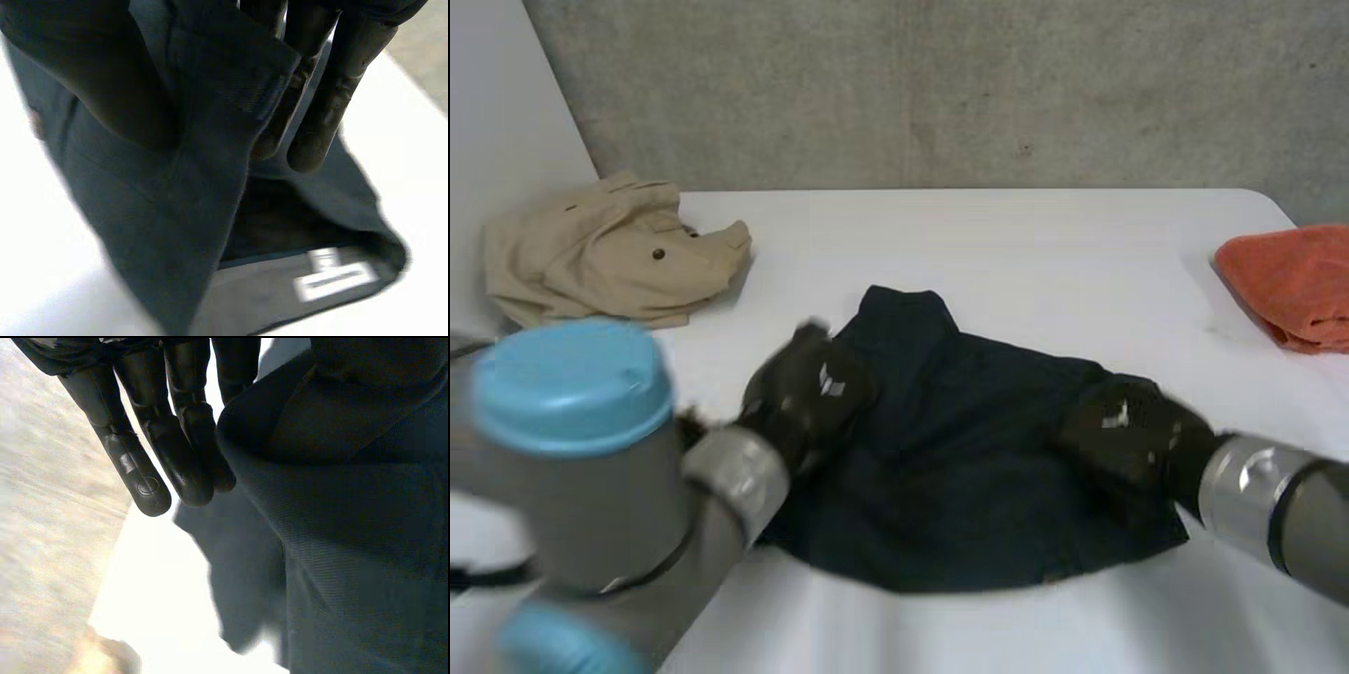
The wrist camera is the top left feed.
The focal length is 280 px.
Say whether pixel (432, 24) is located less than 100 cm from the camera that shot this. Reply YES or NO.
YES.

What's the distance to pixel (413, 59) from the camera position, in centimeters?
Its depth is about 63.2 cm.

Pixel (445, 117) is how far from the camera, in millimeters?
The depth is 549 mm.

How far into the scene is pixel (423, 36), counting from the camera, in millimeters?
That's 610 mm.

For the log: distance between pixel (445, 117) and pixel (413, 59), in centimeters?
Just about 17.1 cm.

